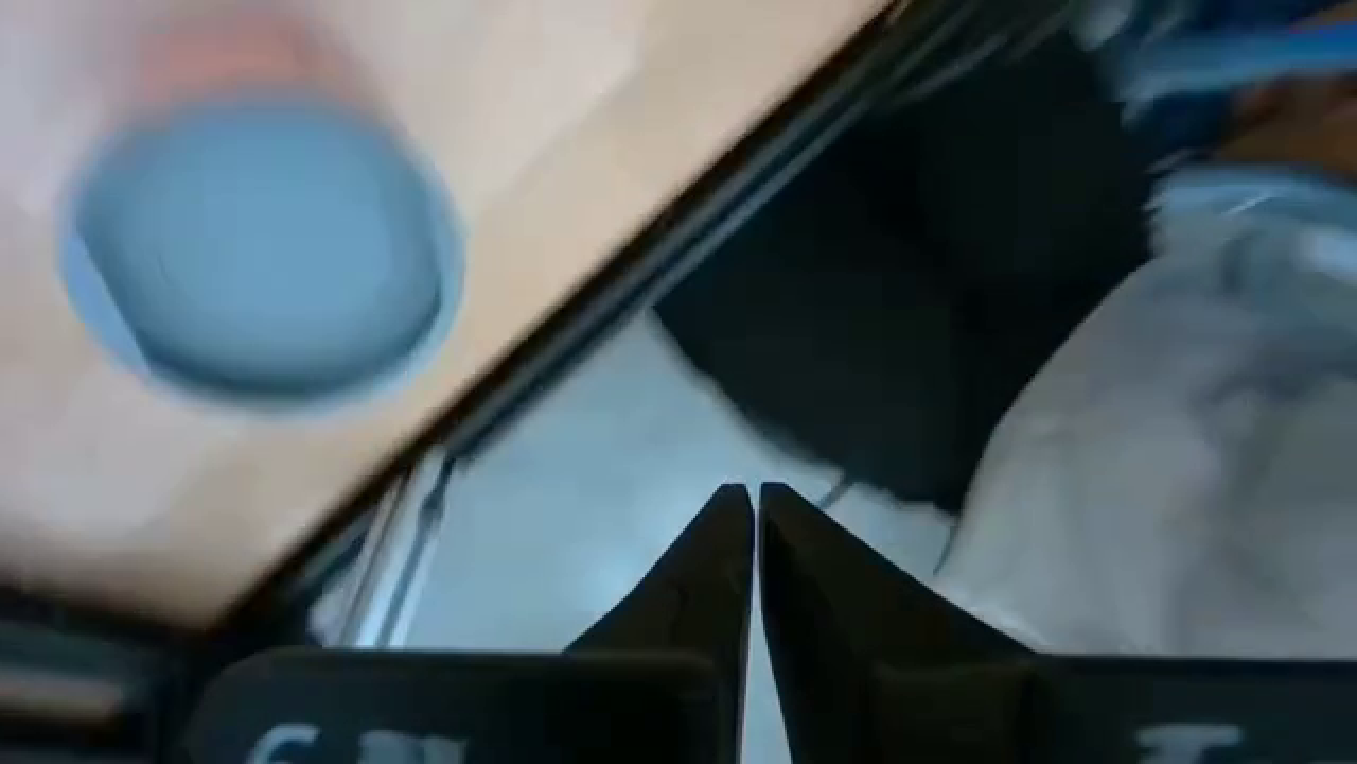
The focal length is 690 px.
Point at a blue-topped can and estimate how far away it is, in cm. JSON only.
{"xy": [268, 242], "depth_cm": 20.5}
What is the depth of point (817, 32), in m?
0.256
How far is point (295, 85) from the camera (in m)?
0.185
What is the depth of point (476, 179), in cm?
22.6
